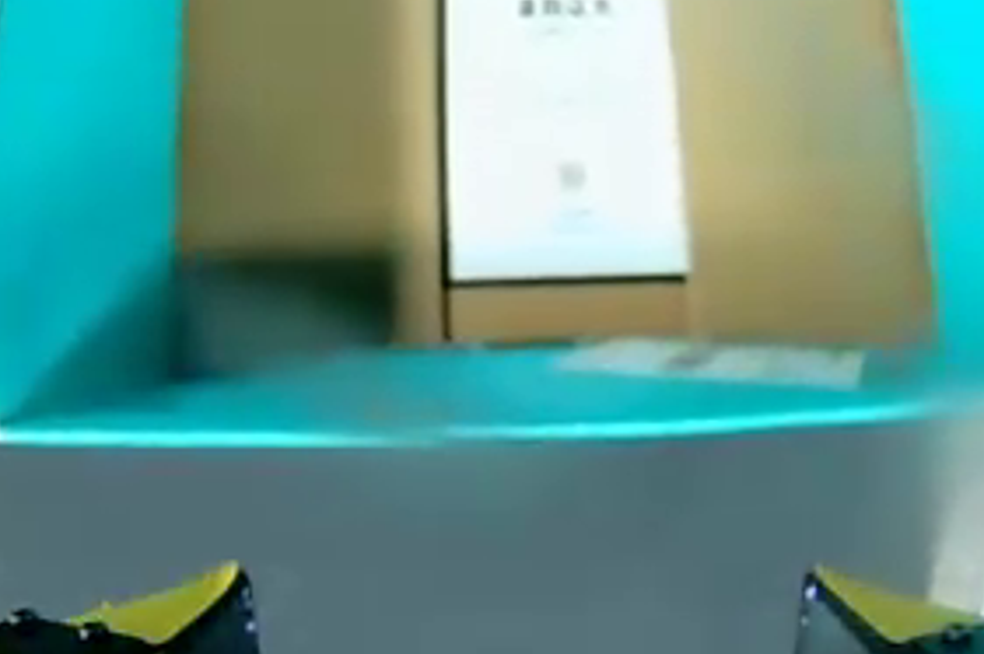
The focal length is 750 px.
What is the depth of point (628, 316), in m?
0.349
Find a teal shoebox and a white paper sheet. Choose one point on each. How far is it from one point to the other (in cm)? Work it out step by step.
Teal shoebox: at (82, 124), depth ~ 25.2 cm
White paper sheet: at (562, 117), depth ~ 34.8 cm
Offset in the image plane ~ 19.6 cm
Depth offset = 34.8 - 25.2 = 9.6 cm
Distance = sqrt(offset in the image plane**2 + depth offset**2) = sqrt(19.6**2 + 9.6**2) = 21.8 cm
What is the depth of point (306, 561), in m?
0.349
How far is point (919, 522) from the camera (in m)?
0.354
